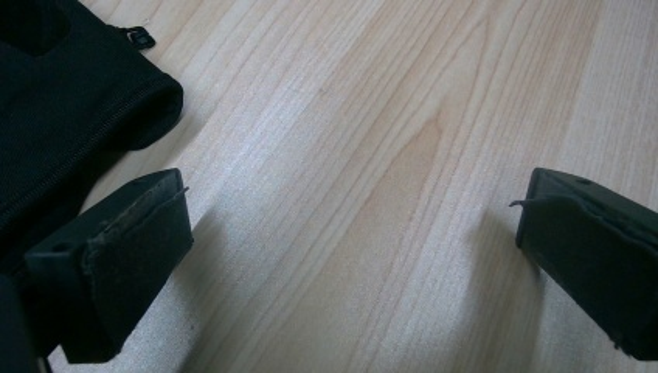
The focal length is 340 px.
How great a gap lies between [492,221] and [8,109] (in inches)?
5.78

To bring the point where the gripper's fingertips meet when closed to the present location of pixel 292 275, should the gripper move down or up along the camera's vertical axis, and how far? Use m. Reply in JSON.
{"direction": "down", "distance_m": 0.023}

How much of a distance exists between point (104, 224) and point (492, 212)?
97 mm

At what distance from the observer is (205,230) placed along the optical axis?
0.318 feet

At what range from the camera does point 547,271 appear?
76 millimetres

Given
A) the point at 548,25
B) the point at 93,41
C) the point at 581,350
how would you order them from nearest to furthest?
the point at 581,350 → the point at 93,41 → the point at 548,25

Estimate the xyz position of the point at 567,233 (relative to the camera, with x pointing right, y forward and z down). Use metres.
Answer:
(0.049, 0.068, 0.010)

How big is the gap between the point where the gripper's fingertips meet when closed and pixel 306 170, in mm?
20

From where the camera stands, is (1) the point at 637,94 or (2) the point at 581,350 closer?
(2) the point at 581,350

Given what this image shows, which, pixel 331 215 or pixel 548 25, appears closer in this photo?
pixel 331 215

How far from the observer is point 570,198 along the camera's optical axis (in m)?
0.067

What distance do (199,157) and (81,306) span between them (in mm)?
61

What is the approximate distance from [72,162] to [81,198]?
1.4 centimetres

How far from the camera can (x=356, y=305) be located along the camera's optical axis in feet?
0.295

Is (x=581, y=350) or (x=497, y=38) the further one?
(x=497, y=38)

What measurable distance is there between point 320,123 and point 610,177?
0.094m

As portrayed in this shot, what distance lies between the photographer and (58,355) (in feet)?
0.252

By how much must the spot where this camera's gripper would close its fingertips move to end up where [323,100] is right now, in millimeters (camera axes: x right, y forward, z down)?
(-12, 3, -31)

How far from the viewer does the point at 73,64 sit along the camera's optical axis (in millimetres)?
104

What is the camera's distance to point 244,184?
0.103m

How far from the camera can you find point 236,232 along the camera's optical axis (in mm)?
97

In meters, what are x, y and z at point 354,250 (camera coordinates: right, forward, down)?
(0.007, 0.095, 0.018)

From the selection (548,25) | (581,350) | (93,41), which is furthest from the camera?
(548,25)

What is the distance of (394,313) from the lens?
0.089m

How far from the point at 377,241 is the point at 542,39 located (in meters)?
0.102

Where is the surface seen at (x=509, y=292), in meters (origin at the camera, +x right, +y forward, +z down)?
(0.049, 0.092, 0.029)

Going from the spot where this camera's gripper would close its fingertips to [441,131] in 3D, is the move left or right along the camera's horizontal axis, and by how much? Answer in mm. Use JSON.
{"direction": "right", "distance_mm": 27}
